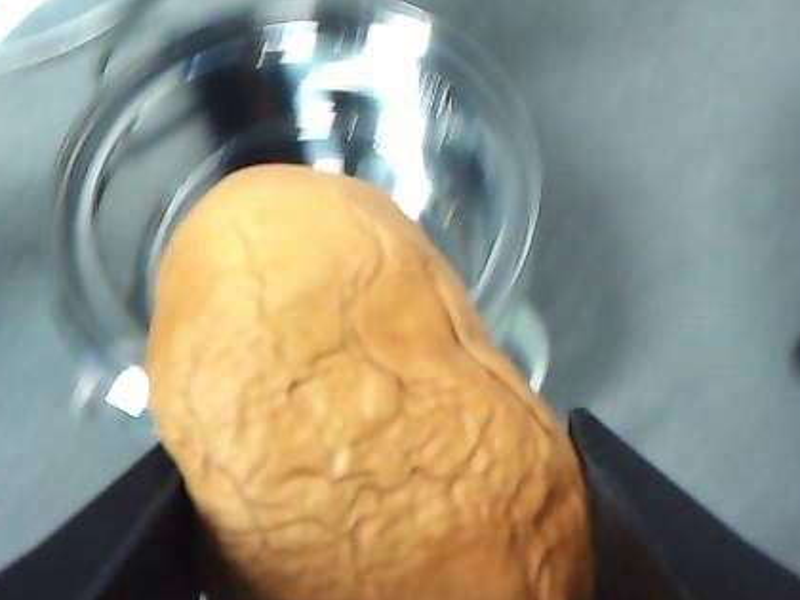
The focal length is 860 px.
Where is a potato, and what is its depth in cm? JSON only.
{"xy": [387, 488], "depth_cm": 9.1}
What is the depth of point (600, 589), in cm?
10.0
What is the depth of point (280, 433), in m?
0.093
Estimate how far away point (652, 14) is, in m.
0.616
